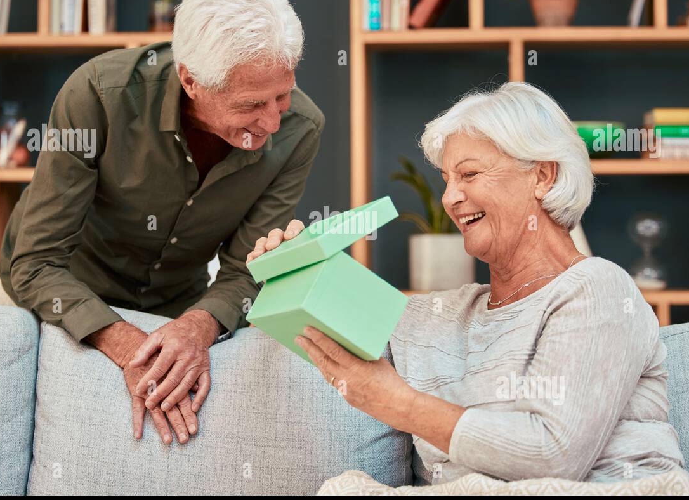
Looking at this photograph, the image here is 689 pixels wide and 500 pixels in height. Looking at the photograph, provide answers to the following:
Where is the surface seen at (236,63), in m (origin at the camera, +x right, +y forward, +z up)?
(-0.20, 1.56, 0.35)

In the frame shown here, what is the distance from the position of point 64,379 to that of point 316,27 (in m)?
2.01

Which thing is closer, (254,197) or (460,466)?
(460,466)

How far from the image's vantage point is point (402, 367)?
62.3 inches

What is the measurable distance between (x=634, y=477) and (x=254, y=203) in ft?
3.33

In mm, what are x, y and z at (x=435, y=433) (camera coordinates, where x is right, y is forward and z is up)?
(141, 1286, -285)

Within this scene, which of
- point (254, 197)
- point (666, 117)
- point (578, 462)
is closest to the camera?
point (578, 462)

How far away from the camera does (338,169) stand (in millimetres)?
3210

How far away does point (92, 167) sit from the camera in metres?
1.76

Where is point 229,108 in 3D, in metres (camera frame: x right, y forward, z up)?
(-0.22, 1.62, 0.28)

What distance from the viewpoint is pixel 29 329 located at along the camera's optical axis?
1.65 metres

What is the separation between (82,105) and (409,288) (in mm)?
1725

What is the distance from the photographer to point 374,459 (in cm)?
153

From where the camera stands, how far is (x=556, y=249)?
5.12ft

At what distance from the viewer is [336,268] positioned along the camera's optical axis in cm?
127

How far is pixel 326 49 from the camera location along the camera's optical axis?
10.5ft

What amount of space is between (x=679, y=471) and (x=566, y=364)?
0.24m

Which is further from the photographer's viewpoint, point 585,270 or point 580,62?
point 580,62

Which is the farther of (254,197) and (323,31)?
(323,31)

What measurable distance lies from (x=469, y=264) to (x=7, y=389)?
1684mm

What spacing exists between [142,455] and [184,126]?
0.72 meters

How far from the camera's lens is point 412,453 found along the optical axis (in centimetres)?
160

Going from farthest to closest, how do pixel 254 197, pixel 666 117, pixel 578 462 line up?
pixel 666 117, pixel 254 197, pixel 578 462
